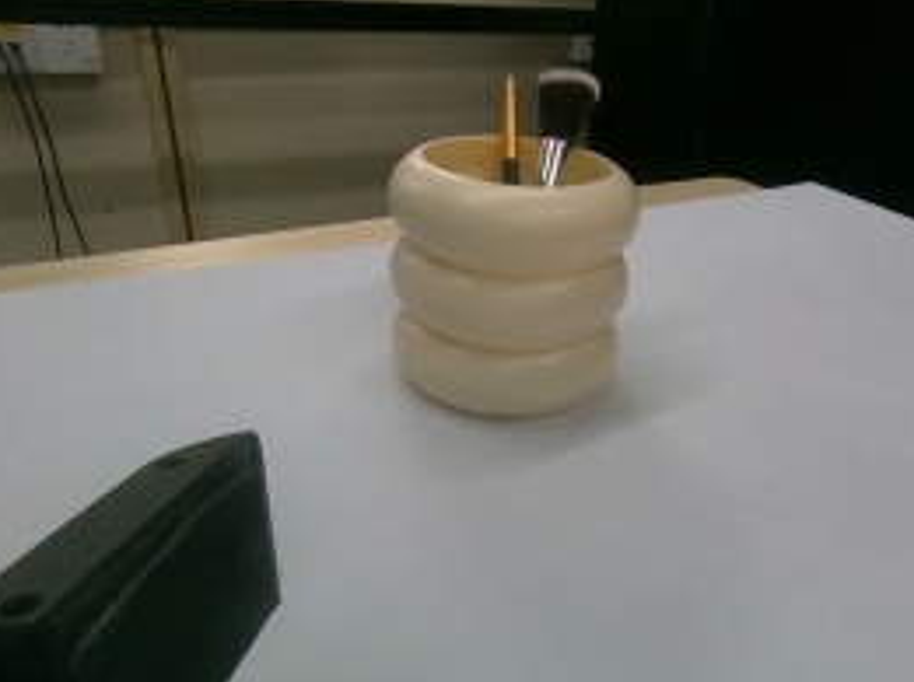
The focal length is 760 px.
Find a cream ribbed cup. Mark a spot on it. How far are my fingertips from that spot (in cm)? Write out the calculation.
Where the fingertips would meet: at (618, 459), depth ~ 11.4 cm
Cream ribbed cup: at (509, 260), depth ~ 28.2 cm
Forward = object depth - fingertip depth = 28.2 - 11.4 = 16.8 cm
Right of the fingertips ~ -2.6 cm
Down from the fingertips ~ -6.3 cm
Total distance = sqrt(forward**2 + right**2 + down**2) = sqrt(16.8**2 + (-2.6)**2 + (-6.3)**2) = 18.1 cm
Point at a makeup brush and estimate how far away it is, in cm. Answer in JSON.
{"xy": [565, 85], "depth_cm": 32.4}
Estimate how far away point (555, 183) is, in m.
0.336
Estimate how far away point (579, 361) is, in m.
0.320
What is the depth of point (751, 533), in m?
0.277
